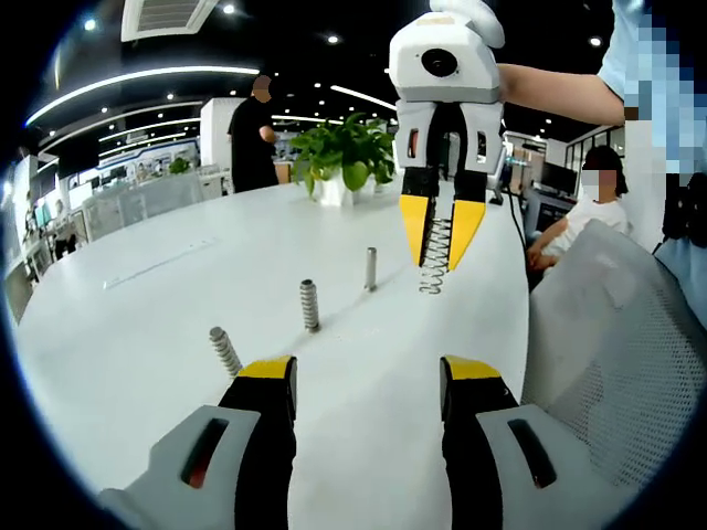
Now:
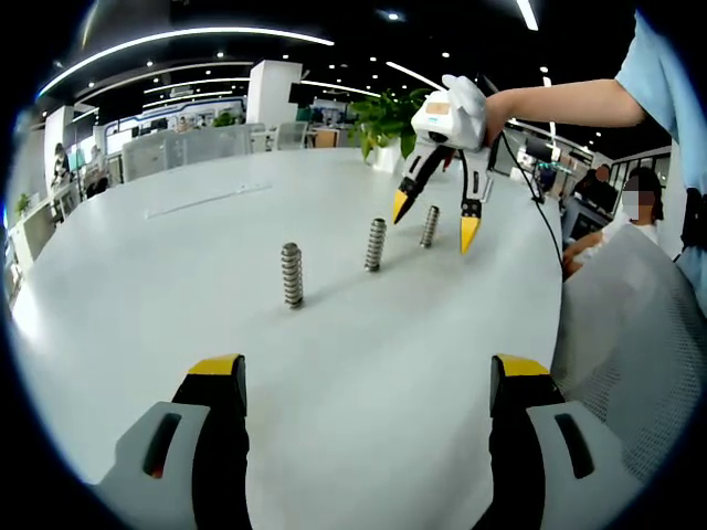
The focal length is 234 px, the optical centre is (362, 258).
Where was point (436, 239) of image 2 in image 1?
[379, 280]
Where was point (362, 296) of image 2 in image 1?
[303, 361]
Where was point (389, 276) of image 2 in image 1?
[330, 334]
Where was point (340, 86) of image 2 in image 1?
[289, 116]
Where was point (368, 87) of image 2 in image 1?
[316, 114]
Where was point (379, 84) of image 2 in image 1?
[326, 110]
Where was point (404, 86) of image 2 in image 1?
[352, 108]
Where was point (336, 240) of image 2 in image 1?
[277, 298]
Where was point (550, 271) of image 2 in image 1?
[513, 283]
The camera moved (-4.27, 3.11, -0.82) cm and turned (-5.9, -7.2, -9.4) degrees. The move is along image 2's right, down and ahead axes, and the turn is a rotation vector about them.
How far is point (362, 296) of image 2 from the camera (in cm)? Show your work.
Match in image 1: (303, 361)
Lens distortion: too large to triangulate
Estimated depth: about 22.1 cm
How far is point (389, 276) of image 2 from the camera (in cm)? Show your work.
Match in image 1: (330, 334)
Lens distortion: small
Corrected for the turn = (330, 334) rotated by (5.9, 7.2, 9.4) degrees = (350, 304)
Shift in x = 350 - 389 = -39 px
Pixels from centre = 350 - 362 = -12 px
Depth = (focal length * move right - pixels from centre * move ahead) / shift = (234 * (-4.27) - (-12) * (-0.82)) / (-39) = (-999.18 - 9.84) / (-39) = -1009.02 / (-39) = 25.9 cm
